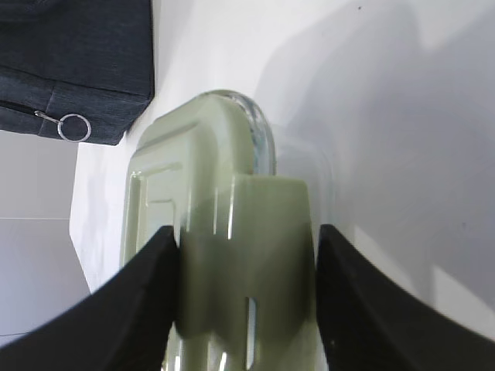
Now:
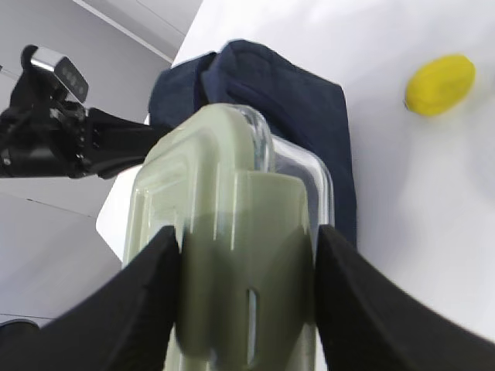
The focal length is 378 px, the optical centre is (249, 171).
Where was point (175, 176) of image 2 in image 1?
moved
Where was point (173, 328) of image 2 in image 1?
on the gripper
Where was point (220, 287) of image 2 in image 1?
moved
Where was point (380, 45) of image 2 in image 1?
out of view
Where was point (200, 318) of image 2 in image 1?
moved
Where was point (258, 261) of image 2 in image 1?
moved
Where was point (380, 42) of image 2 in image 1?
out of view
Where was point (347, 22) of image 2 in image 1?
out of view
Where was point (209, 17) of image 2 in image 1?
out of view
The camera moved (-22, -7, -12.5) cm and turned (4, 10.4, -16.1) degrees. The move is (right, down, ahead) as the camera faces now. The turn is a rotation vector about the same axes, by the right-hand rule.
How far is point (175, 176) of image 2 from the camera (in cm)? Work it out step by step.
Match in image 1: it moved, so can't triangulate
Depth: about 13.8 cm
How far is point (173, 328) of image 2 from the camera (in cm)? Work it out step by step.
Match in image 1: it moves with the camera, so can't triangulate
Depth: about 10.9 cm
